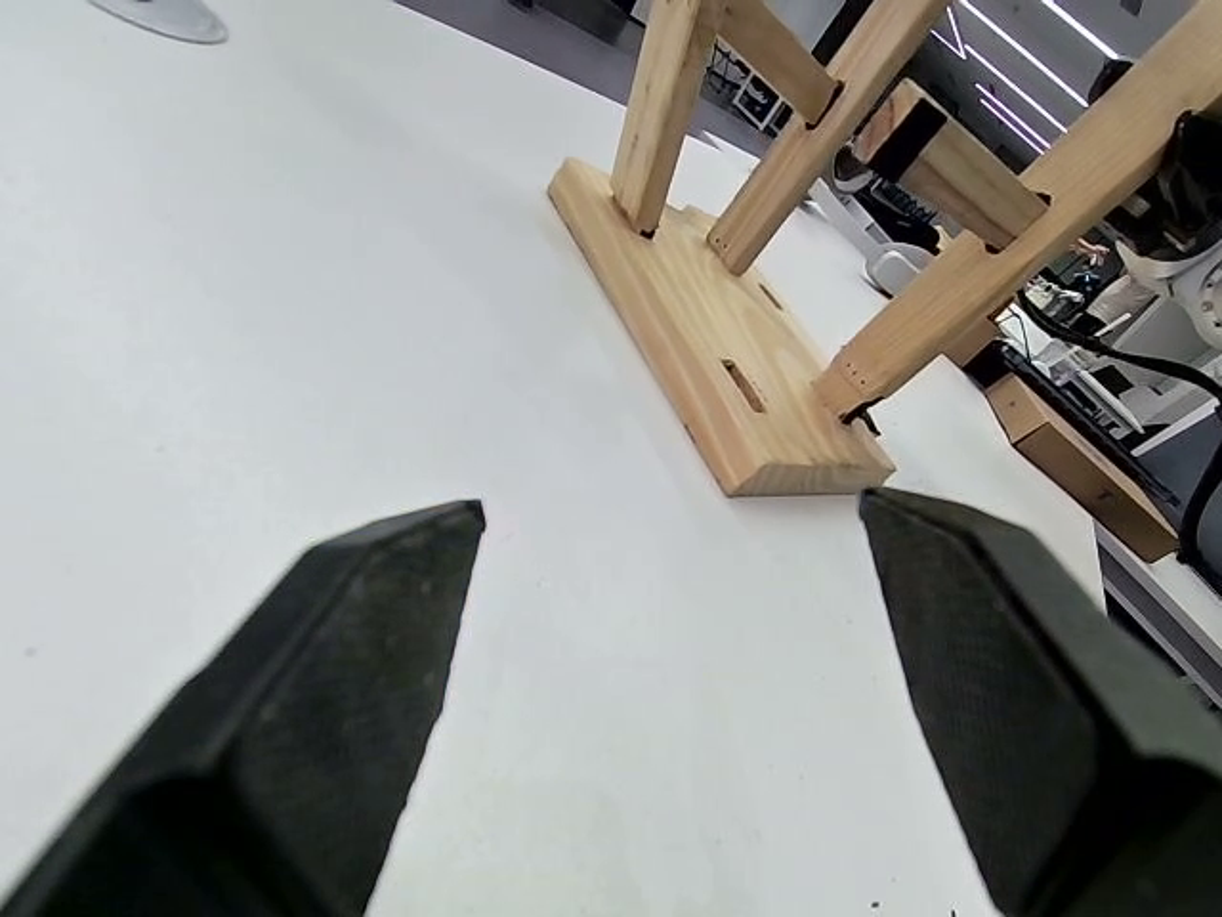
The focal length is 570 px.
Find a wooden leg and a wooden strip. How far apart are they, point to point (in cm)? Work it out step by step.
Wooden leg: pixel (1110, 151), depth ≈ 24.8 cm
Wooden strip: pixel (680, 33), depth ≈ 26.8 cm
Offset in the image plane ≈ 19.7 cm
Depth offset = 26.8 − 24.8 = 2.0 cm
Distance = √(offset in the image plane² + depth offset²) = √(19.7² + 2.0²) = 19.8 cm
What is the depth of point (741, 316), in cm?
33.9
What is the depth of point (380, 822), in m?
0.068
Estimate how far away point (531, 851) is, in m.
0.128
